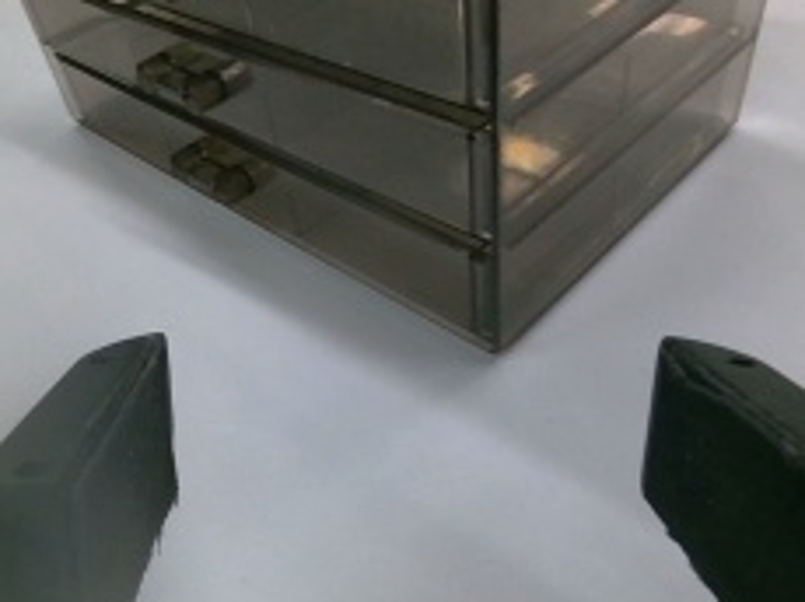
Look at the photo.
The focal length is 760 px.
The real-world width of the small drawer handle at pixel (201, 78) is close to 17 mm.
